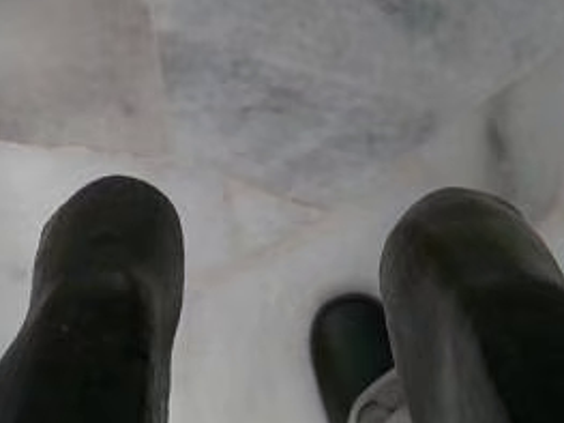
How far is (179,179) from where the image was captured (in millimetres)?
602

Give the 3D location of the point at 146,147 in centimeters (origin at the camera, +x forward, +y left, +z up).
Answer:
(59.9, 9.4, 4.4)

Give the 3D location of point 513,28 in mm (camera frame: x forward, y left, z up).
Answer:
(596, -157, 124)

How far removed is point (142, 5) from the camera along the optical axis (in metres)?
0.59

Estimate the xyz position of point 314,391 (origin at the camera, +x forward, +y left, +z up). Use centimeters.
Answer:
(62.0, -2.3, -12.8)

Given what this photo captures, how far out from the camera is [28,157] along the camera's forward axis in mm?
598

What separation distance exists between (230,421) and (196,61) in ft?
0.84

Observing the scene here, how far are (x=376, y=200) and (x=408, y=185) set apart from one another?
24 millimetres

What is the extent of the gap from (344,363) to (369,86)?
0.19m

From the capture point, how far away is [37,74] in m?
0.59

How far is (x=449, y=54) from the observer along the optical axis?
597 mm

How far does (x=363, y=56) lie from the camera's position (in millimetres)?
596

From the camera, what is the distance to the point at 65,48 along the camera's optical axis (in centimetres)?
59.0

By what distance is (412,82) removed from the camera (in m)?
0.60

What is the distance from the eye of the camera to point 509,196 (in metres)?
0.61
